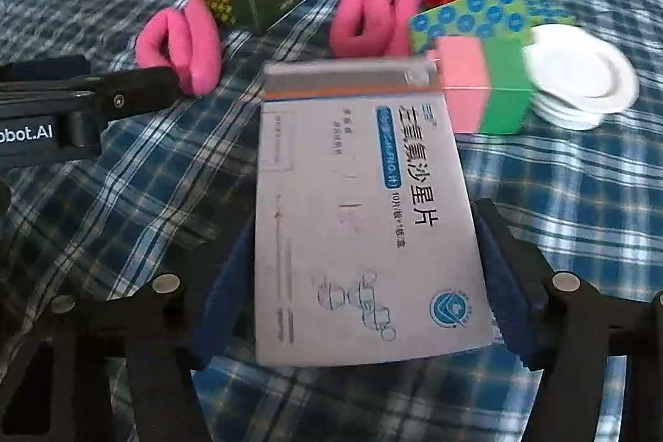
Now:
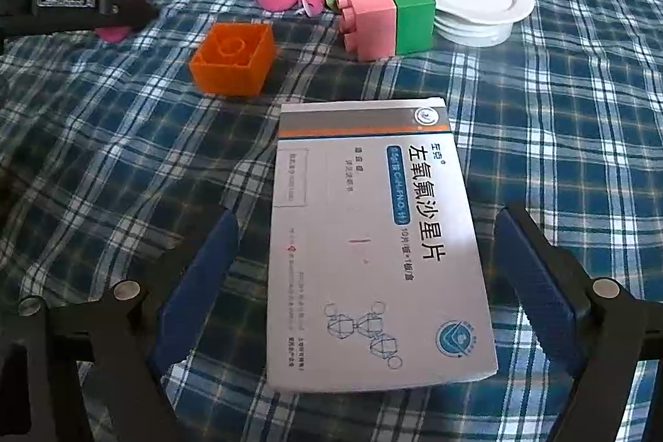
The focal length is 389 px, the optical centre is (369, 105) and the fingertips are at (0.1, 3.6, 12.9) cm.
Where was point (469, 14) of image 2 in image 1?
[572, 97]
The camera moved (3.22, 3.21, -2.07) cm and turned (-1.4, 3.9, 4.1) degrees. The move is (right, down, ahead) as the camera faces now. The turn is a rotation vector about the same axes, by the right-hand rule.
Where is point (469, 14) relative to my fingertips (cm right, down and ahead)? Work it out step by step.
Match in image 1: (572, 97)
Lens distortion: too large to triangulate
Depth: about 18.5 cm
Right of the camera: about 5.0 cm
Down from the camera: about -4.5 cm
Offset = (right, down, depth) - fingertips = (5.0, -4.5, 18.5) - (0.1, 3.6, 12.9) = (4.9, -8.1, 5.6) cm
Would closing now pinch that exact spot? no
